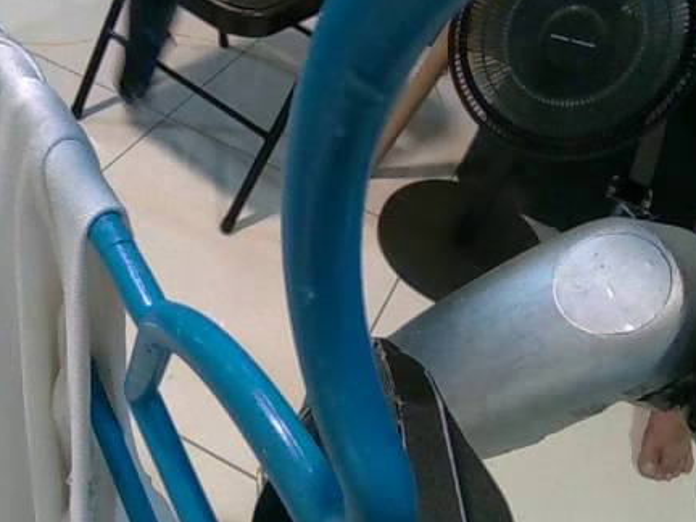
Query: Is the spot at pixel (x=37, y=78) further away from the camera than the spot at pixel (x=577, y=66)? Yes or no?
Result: No
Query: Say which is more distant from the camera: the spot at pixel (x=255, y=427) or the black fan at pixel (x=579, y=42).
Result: black fan at pixel (x=579, y=42)
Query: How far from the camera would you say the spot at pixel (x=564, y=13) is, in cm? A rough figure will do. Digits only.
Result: 87
